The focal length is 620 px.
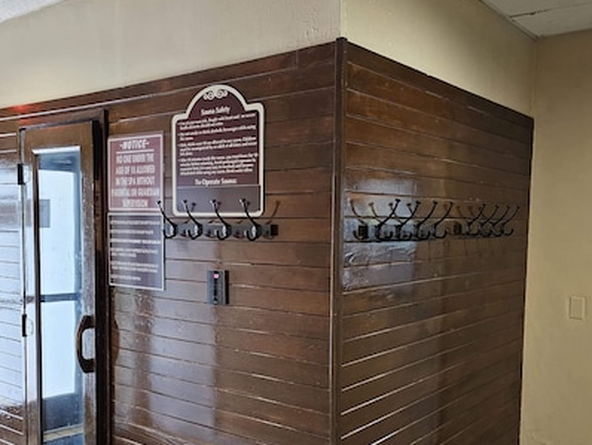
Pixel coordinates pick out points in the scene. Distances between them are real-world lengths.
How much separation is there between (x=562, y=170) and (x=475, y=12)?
101 cm

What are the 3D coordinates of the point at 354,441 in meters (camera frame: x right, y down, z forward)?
(0.19, 0.72, 2.02)

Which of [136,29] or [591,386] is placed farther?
[591,386]

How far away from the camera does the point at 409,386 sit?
7.67ft

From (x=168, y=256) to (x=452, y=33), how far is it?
1.44 m

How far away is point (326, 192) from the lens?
76.8 inches

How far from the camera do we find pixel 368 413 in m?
2.09

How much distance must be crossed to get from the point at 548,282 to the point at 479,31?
134cm

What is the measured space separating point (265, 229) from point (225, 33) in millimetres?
712

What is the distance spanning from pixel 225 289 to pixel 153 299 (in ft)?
1.30

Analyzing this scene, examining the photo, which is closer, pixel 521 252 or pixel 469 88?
pixel 469 88

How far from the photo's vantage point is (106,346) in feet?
8.55

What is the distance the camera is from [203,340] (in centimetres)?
226

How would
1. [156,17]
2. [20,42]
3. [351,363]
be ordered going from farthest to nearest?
[20,42]
[156,17]
[351,363]

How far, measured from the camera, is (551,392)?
3.25 metres

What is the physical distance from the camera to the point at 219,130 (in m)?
2.21

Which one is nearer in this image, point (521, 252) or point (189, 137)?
point (189, 137)

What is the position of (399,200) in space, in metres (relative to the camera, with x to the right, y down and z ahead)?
(0.37, -0.08, 2.26)

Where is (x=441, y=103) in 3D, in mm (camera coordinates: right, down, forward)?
(567, -462, 2490)

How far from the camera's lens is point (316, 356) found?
6.42 feet

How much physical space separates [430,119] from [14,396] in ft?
7.73

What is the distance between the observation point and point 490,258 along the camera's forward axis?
293 centimetres

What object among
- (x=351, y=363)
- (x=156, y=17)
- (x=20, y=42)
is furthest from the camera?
(x=20, y=42)
